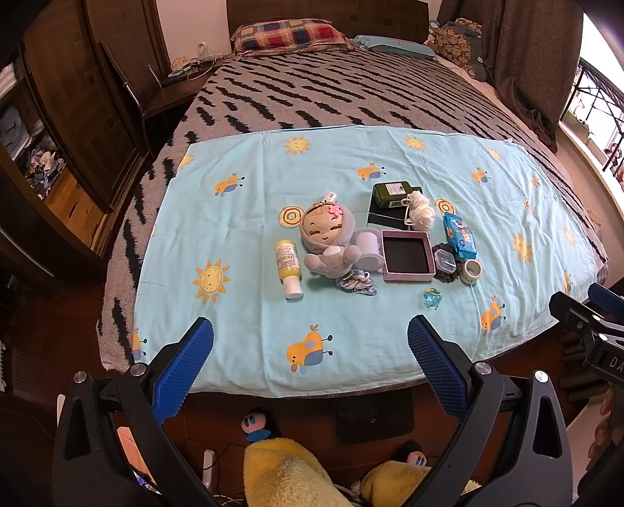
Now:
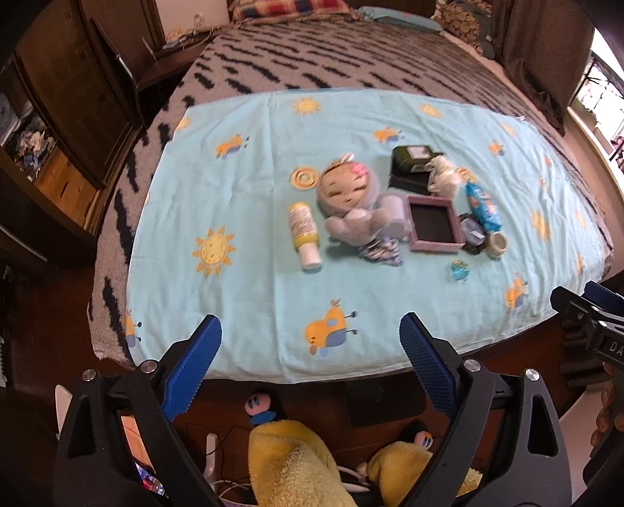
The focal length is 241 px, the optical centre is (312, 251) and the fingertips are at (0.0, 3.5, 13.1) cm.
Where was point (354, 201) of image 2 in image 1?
[330, 238]
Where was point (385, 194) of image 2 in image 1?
[361, 230]
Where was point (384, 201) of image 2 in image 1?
[359, 237]
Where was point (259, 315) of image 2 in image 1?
[248, 336]
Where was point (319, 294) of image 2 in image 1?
[300, 319]
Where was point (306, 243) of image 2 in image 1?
[289, 275]
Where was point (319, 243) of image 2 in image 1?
[300, 276]
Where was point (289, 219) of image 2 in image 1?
[275, 254]
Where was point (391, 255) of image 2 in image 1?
[365, 286]
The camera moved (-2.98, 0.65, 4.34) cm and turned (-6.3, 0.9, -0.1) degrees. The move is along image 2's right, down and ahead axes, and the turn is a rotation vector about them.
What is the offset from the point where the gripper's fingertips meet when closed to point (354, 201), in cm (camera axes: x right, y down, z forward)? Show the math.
In image 1: (330, 238)
Lens distortion: small
Without the rotation = (330, 238) rotated by (6.3, -0.9, 0.1) degrees = (326, 211)
Shift in x = 326 − 354 = -28 px
Pixels from centre = 326 − 312 = 14 px
Depth = (focal length × move right − pixels from centre × move ahead) ÷ shift = (241 × (-2.98) − 14 × 4.34) ÷ (-28) = (-718.18 − 60.76) ÷ (-28) = -778.94 ÷ (-28) = 27.8 cm
Right of the camera ≈ 5.0 cm
Down from the camera ≈ -6.0 cm
From the fingertips = (right, down, depth) − fingertips = (5.0, -6.0, 27.8) − (0.0, 3.5, 13.1) = (5.0, -9.5, 14.7) cm
Is that point where the fingertips would close? no
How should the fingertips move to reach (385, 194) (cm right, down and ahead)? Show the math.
In image 1: (361, 230)
Lens distortion: too large to triangulate
Depth by eye ≈ 29.3 cm
Right of the camera ≈ 9.4 cm
Down from the camera ≈ -7.4 cm
From the fingertips = (right, down, depth) − fingertips = (9.4, -7.4, 29.3) − (0.0, 3.5, 13.1) = (9.4, -10.9, 16.2) cm
Is that point where the fingertips would close? no
